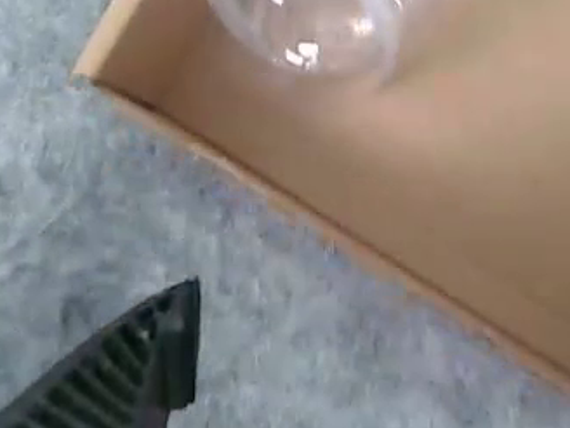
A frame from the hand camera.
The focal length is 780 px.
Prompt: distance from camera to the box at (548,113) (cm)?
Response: I'd say 20.1 cm.

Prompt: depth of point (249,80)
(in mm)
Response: That's 206 mm.

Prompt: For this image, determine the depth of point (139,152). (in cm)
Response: Roughly 20.9 cm from the viewpoint.

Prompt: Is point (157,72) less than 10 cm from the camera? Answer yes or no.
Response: No.

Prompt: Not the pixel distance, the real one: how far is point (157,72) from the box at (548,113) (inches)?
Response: Straight line: 4.0 in.

